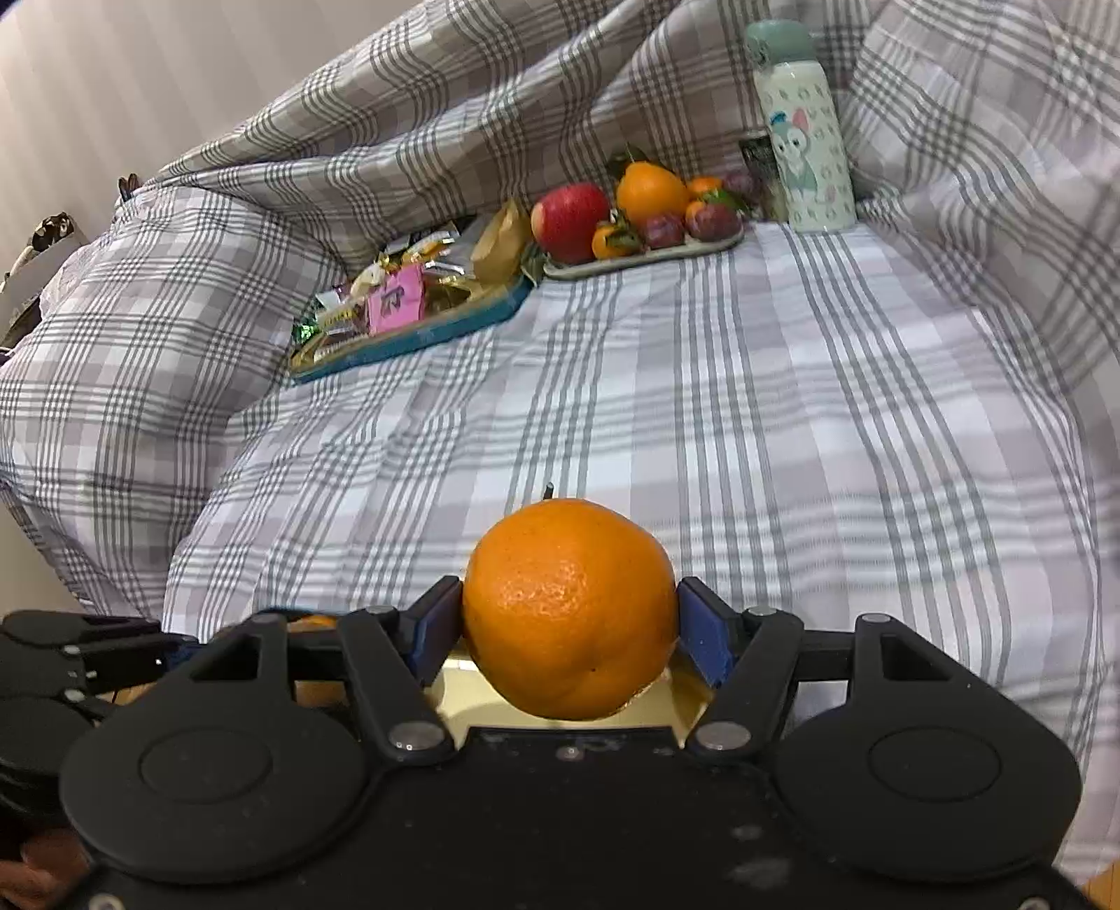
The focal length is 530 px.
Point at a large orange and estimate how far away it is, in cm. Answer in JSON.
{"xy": [569, 598], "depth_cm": 11.7}
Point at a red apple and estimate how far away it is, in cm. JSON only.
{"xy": [565, 219], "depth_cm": 43.9}
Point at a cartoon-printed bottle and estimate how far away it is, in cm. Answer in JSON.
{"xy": [791, 83], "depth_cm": 31.2}
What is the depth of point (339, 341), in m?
0.50
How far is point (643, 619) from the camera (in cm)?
12.1
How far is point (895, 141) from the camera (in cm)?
29.0
